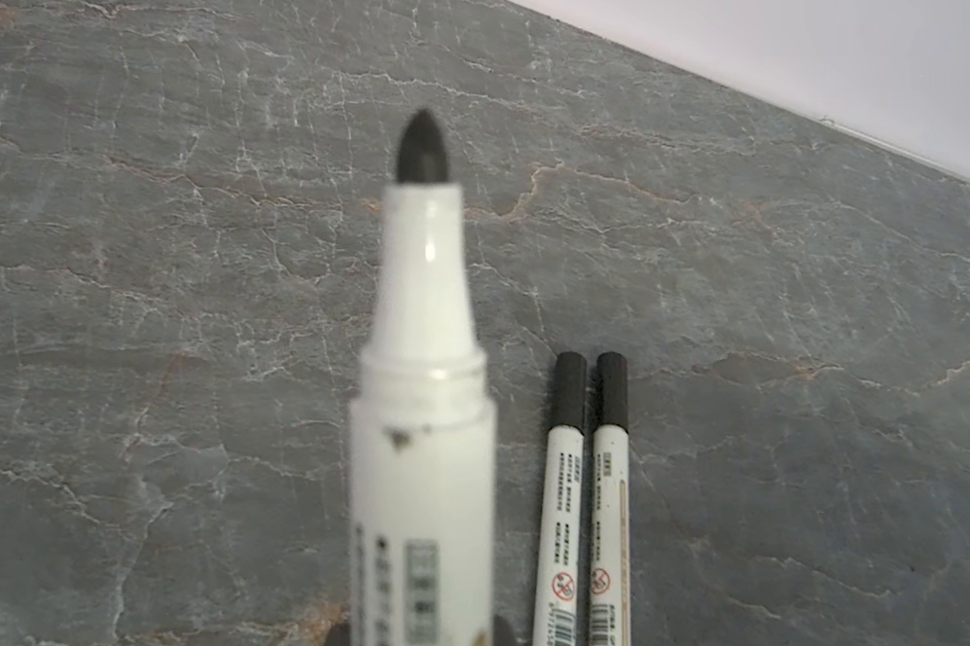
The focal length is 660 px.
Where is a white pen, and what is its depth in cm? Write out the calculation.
Position in the image: (419, 409)
Edges: (351, 494), (494, 496)
Apparent size = sqrt((494 - 351)^2 + (496 - 494)^2) = 143 px
Real size ≈ 1.3 cm
Distance from the camera = focal length * real size / apparent size = 660 * 1.3 / 143 = 6.0 cm
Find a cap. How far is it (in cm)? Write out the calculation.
Position in the image: (614, 368)
Edges: (612, 352), (612, 425)
Apparent size = 425 - 352 = 73 px
Real size ≈ 3.1 cm
Distance from the camera = focal length * real size / apparent size = 660 * 3.1 / 73 = 28.0 cm
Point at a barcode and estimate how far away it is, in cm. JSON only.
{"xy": [561, 628], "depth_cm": 22.3}
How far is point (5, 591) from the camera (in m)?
0.19
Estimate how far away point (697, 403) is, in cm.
30.6
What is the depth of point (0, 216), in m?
0.25
